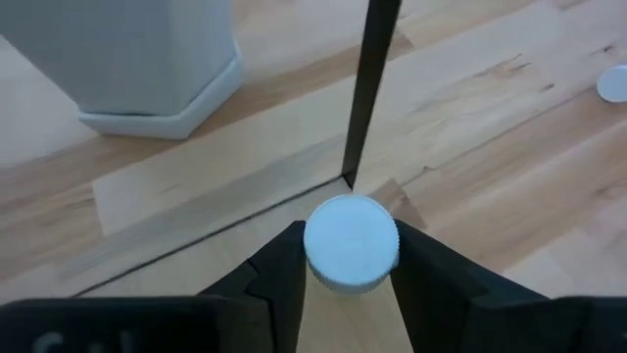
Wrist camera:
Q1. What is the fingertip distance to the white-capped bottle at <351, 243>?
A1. 2.1 cm

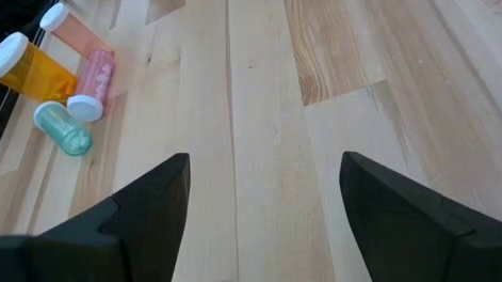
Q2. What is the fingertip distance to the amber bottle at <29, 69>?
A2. 25.5 cm

